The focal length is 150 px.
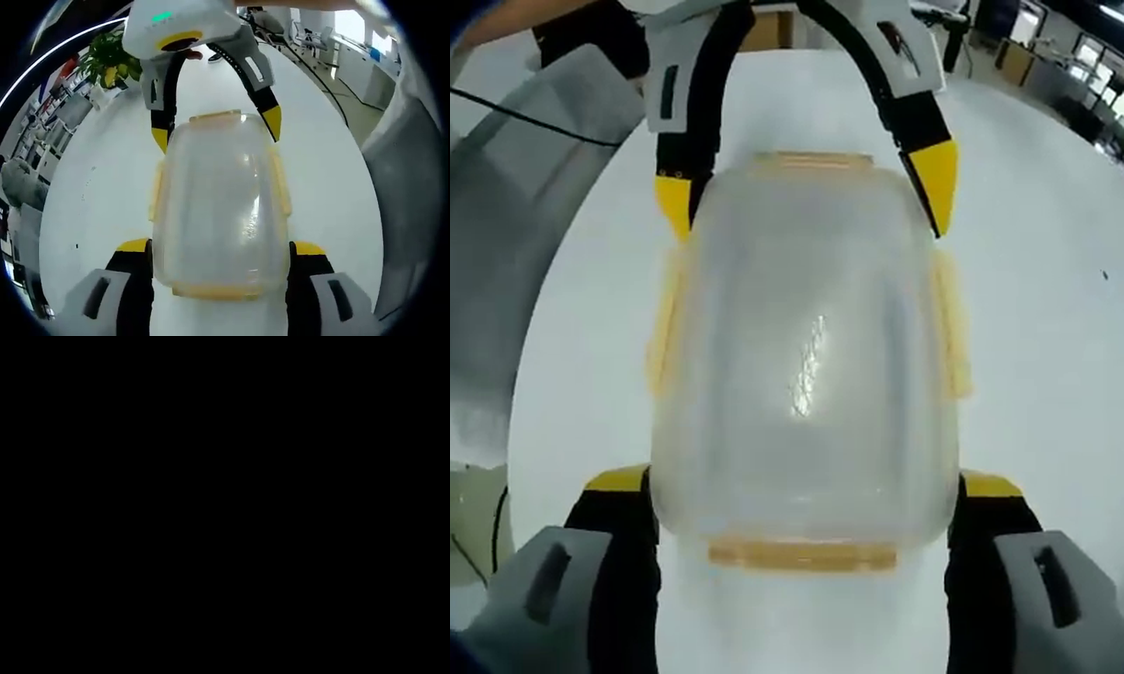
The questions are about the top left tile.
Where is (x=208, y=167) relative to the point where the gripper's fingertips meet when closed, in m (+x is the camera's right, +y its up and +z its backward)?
(-0.011, 0.056, -0.026)

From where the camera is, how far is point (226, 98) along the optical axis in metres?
0.30

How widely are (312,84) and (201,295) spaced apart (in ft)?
1.54

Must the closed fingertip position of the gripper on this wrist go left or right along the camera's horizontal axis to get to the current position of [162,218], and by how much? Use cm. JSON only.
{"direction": "left", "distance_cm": 5.3}

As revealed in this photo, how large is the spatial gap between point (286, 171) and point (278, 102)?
0.541ft

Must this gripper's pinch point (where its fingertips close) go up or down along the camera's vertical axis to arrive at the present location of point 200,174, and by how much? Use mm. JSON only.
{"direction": "up", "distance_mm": 49}

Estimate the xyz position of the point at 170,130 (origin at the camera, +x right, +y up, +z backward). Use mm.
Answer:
(-57, 47, -153)

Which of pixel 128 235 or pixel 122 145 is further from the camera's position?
pixel 122 145

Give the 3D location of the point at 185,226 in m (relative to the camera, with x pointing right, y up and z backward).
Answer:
(-0.033, -0.048, -0.126)

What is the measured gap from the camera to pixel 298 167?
0.19m

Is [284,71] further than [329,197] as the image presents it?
Yes

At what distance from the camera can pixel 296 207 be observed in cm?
16.5

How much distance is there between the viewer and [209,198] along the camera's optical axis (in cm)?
13.6

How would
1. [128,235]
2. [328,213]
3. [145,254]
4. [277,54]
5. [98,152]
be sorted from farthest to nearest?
[277,54]
[98,152]
[128,235]
[328,213]
[145,254]

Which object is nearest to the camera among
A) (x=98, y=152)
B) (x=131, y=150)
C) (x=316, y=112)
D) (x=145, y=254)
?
(x=145, y=254)

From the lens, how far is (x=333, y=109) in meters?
0.23

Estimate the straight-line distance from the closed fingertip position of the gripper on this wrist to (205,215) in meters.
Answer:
0.02

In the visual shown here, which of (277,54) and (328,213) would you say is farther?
(277,54)

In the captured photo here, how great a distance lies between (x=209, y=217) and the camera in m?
0.13

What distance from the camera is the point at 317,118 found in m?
0.23

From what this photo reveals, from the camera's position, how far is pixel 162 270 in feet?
0.33

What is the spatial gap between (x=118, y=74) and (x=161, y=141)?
0.42 m

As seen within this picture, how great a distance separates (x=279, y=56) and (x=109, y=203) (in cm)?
70.9

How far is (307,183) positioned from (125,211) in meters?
0.29

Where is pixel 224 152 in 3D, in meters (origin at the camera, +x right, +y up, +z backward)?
(0.003, 0.021, -0.153)

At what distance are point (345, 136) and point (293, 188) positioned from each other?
0.16m

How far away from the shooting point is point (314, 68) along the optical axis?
187.7 centimetres
